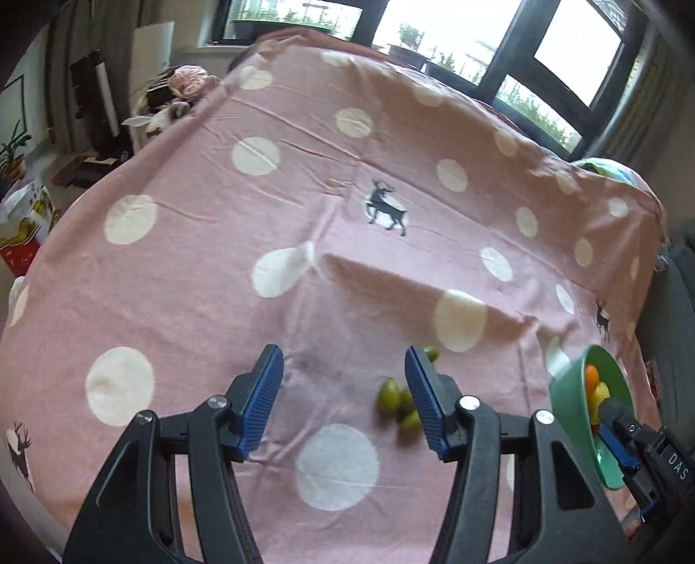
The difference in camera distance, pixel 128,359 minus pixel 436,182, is -0.268m.
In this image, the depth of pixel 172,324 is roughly 0.186m.
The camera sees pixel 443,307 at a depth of 0.257m.
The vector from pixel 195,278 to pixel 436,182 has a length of 0.397m.
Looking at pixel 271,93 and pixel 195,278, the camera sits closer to pixel 195,278.
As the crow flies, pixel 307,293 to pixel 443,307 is 0.137m.
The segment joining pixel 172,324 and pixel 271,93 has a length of 0.384m.
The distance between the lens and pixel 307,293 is 0.213m.
